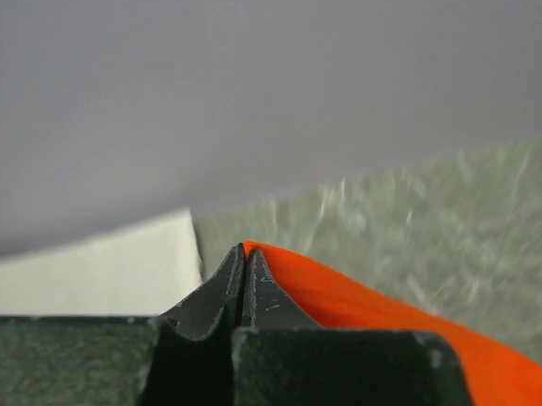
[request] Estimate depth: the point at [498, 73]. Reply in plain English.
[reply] It's about 0.464 m away.
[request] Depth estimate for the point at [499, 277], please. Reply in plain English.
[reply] Looks like 0.425 m.
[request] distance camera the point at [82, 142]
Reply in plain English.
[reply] The point at [82, 142] sits about 0.388 m away.
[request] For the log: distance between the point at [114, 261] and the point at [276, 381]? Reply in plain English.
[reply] They're about 0.477 m apart.
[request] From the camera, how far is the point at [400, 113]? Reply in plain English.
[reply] 0.471 m from the camera.
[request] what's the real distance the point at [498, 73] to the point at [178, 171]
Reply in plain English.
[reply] Roughly 0.415 m.
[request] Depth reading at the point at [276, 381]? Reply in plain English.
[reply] I'd say 0.030 m.
